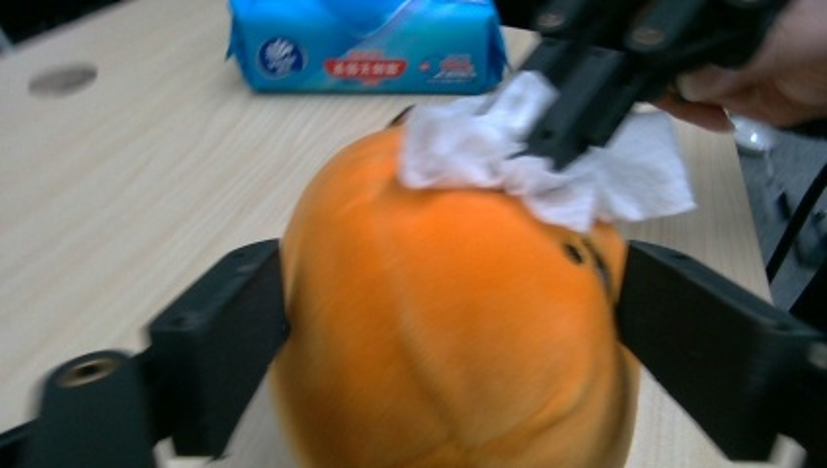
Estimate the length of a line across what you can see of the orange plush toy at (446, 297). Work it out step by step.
Actual span ≈ 7.2 cm
Edge pixels: (287, 297), (617, 297)
Span in pixels = 617 - 287 = 330 px
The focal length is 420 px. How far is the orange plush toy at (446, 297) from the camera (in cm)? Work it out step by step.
Distance = focal length × actual span / span in pixels = 420 × 7.2 / 330 = 9.2 cm
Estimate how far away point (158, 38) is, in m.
0.400
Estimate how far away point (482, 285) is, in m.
0.090
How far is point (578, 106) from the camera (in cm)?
10.2
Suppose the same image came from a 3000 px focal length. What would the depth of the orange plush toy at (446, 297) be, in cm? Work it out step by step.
Distance = focal length × actual span / span in pixels = 3000 × 7.2 / 330 = 65.5 cm
